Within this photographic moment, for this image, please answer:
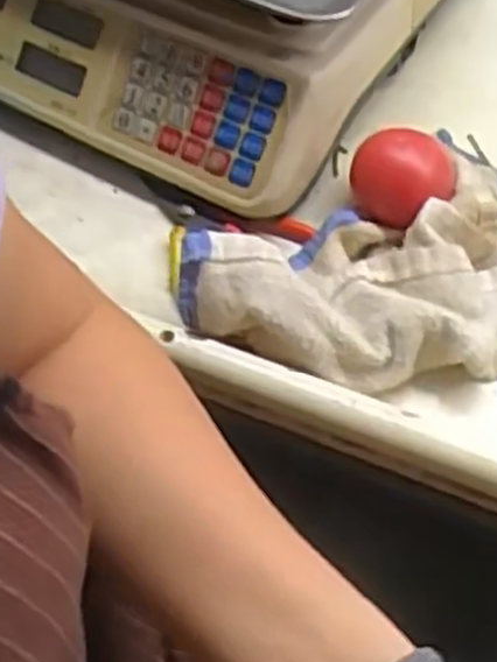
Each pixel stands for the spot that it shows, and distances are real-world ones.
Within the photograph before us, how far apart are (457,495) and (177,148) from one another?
272 mm

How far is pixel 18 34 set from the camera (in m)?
0.611

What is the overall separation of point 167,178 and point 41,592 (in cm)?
34.9

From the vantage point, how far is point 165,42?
22.07 inches

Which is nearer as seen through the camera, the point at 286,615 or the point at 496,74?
the point at 286,615

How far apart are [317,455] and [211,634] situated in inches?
6.97

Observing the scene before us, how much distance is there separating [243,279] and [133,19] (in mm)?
215

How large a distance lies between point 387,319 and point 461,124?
197mm

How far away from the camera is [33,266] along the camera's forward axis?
1.255 feet

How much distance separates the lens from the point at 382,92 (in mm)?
638

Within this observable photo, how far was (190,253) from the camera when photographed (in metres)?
0.496

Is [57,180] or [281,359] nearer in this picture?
[281,359]

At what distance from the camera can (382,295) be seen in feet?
1.614

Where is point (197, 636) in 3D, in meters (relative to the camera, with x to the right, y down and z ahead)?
(-0.018, 0.110, 0.336)

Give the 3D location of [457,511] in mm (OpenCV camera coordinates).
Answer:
(109, 93, 477)

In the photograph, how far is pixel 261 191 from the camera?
543 mm

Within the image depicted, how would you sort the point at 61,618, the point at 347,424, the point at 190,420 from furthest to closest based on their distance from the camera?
the point at 347,424 > the point at 190,420 > the point at 61,618

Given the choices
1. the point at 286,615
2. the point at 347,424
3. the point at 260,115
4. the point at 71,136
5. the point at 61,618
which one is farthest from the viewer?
the point at 71,136

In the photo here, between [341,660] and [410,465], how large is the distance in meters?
0.160

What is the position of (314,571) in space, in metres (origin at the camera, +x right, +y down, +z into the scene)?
(0.025, 0.090, 0.346)

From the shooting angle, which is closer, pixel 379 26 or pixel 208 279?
pixel 208 279

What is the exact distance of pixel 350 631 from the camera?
1.072ft

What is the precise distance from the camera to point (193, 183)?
1.846 feet
